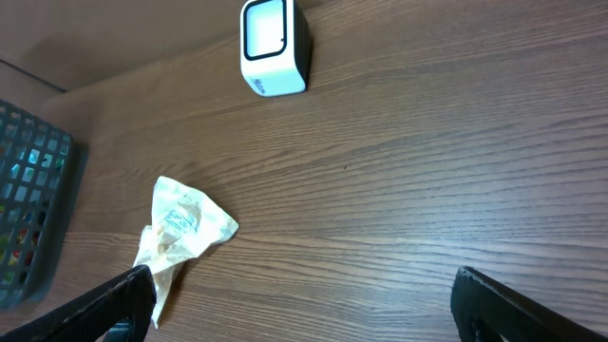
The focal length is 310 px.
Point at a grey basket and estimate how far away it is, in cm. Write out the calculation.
Location: (39, 157)
Opposite edges: (38, 118), (38, 298)
Size in the image = 298 - 118 = 180 px
True size: about 34.5 cm
Depth = focal length * true size / size in the image = 310 * 34.5 / 180 = 59.4 cm
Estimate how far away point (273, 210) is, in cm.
41.9
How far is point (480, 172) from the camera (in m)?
0.32
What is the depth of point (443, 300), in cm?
29.9
